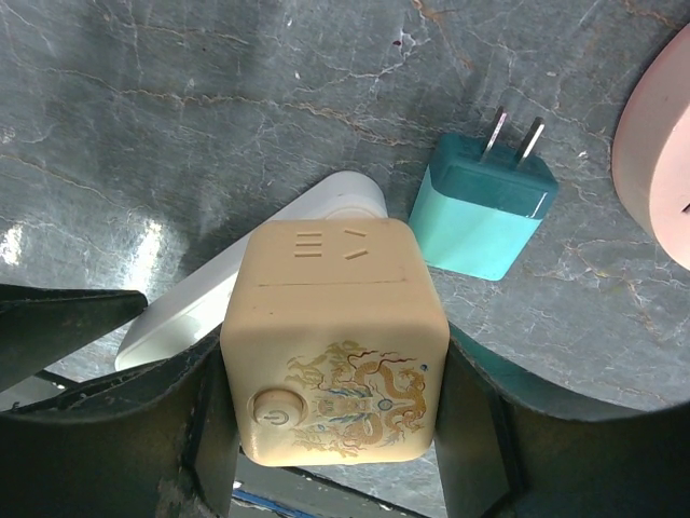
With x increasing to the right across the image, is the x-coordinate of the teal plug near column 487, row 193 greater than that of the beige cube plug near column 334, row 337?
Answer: yes
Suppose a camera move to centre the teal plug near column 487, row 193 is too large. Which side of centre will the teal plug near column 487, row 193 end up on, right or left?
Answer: left
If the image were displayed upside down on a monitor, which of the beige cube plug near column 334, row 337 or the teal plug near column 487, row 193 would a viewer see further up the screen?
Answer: the beige cube plug
